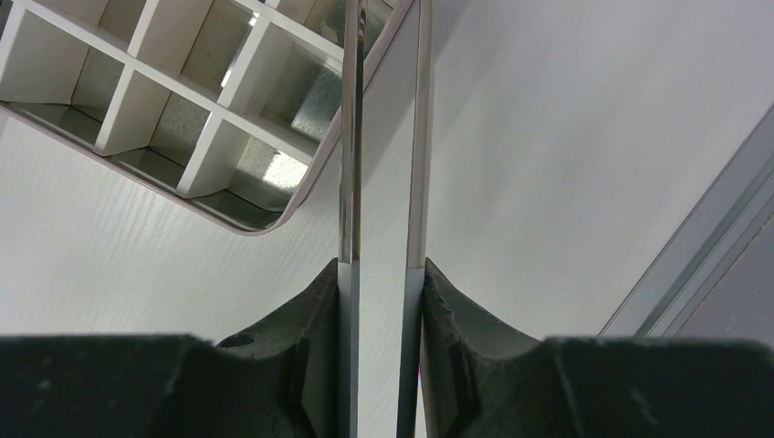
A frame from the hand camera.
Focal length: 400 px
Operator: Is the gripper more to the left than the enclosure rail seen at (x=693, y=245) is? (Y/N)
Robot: Y
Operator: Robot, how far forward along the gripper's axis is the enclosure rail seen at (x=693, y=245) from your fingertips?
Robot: The enclosure rail seen at (x=693, y=245) is 66 millimeters ahead.
